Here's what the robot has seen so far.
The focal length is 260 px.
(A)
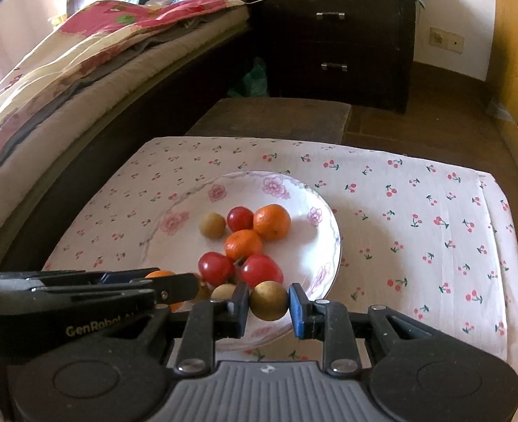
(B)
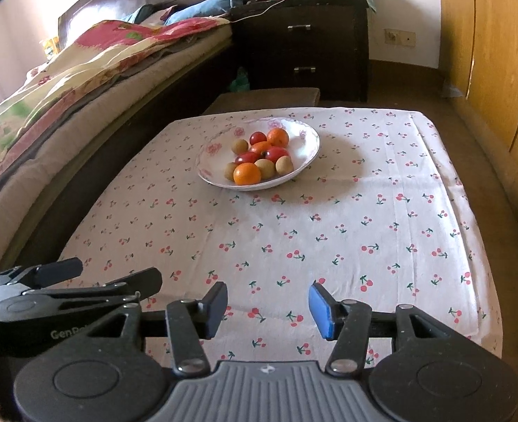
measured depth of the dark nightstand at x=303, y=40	90.3 centimeters
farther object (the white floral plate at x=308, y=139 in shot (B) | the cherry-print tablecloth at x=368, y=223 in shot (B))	the white floral plate
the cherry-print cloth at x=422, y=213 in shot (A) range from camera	23.8 centimeters
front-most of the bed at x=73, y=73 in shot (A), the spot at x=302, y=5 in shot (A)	the bed at x=73, y=73 in shot (A)
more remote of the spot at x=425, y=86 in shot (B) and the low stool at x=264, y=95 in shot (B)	the spot at x=425, y=86 in shot (B)
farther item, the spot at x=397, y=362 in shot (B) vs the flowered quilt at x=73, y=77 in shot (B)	the flowered quilt at x=73, y=77 in shot (B)
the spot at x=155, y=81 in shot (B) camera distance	58.0 centimeters
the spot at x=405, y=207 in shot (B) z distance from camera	28.0 centimeters
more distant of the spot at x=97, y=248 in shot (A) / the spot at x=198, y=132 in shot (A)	the spot at x=198, y=132 in shot (A)
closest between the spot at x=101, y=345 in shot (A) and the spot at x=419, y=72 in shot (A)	the spot at x=101, y=345 in shot (A)
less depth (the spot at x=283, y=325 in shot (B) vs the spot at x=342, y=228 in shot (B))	the spot at x=283, y=325 in shot (B)
